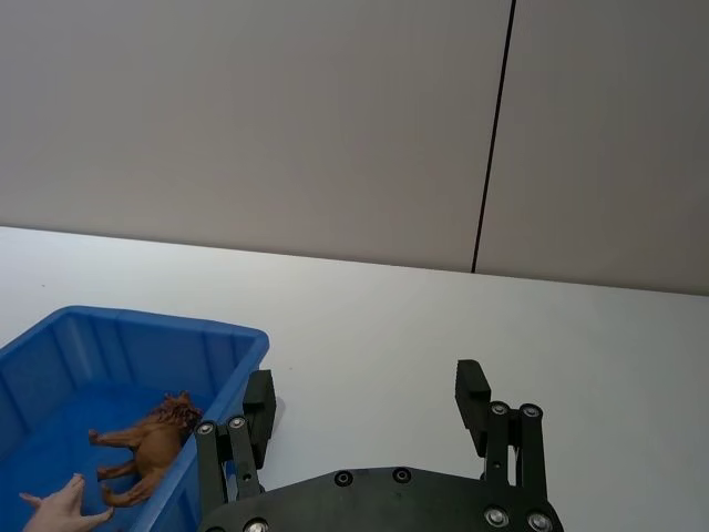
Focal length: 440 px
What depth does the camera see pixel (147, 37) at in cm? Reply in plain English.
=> 49.3 cm, roughly.
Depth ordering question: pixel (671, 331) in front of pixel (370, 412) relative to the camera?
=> No.
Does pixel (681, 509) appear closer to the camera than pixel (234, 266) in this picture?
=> Yes.
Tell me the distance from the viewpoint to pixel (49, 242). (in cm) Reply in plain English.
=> I'd say 60.7 cm.
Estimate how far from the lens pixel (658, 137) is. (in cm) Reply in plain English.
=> I'd estimate 44.8 cm.
